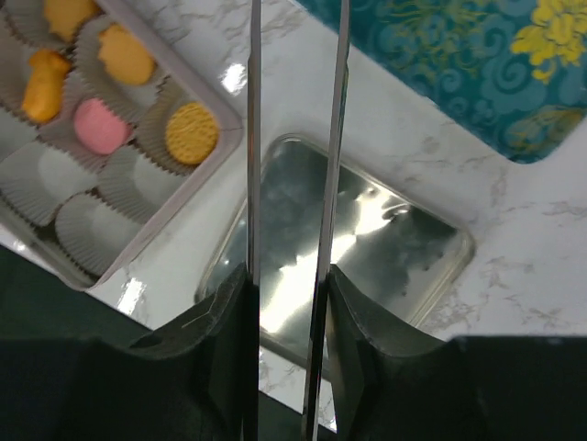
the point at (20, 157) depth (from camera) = 28.6 centimetres
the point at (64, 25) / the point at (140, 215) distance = 14.7 centimetres
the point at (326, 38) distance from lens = 26.4 centimetres
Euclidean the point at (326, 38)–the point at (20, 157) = 25.9 centimetres
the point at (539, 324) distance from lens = 31.0 centimetres
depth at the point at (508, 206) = 28.4 centimetres
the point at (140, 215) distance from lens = 28.7 centimetres
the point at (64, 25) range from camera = 25.8 centimetres
